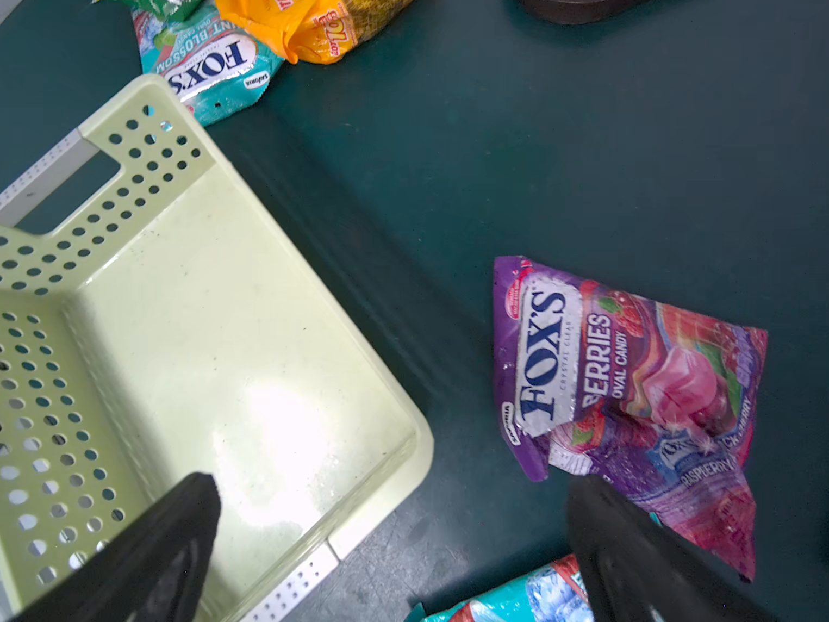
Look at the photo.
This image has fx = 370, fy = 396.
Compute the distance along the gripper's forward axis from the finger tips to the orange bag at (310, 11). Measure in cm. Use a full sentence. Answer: The along-axis distance from the fingertips to the orange bag at (310, 11) works out to 28.5 centimetres.
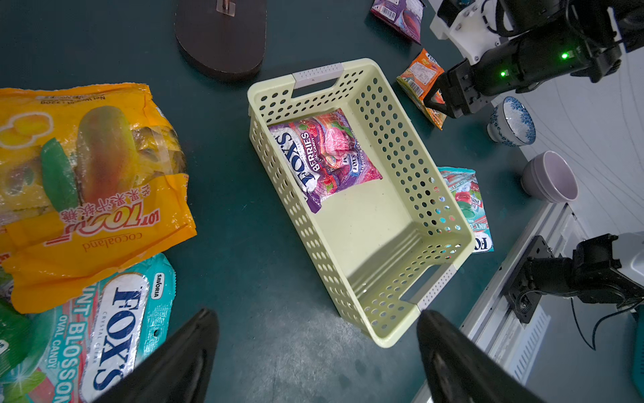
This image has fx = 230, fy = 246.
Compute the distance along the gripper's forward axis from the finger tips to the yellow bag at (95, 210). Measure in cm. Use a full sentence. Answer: The along-axis distance from the fingertips to the yellow bag at (95, 210) works out to 10.8 centimetres.
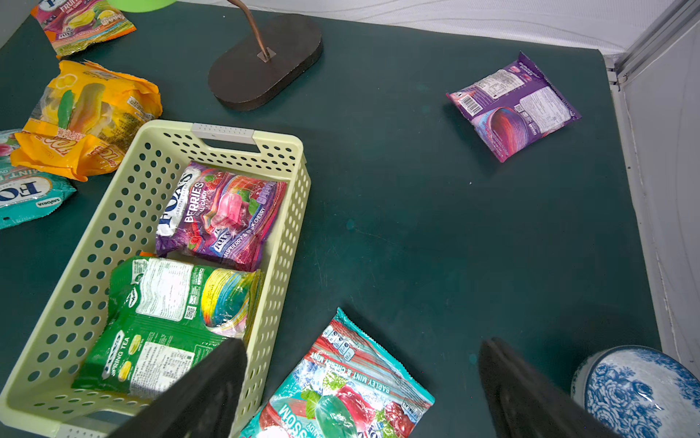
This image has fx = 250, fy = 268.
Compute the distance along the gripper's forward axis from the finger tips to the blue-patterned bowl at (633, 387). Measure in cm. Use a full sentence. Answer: The along-axis distance from the fingertips to the blue-patterned bowl at (633, 387) works out to 7.7 centimetres.
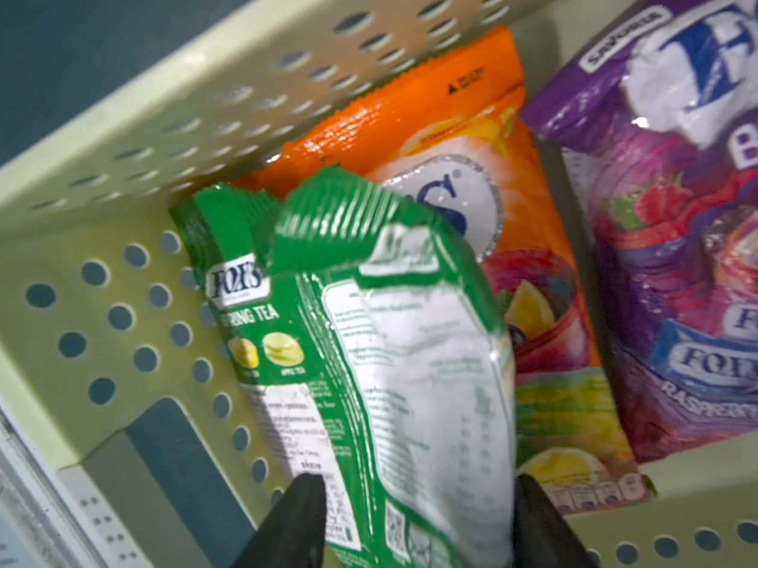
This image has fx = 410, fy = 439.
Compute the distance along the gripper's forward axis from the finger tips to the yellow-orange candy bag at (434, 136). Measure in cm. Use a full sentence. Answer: The along-axis distance from the fingertips to the yellow-orange candy bag at (434, 136) works out to 6.5 centimetres.
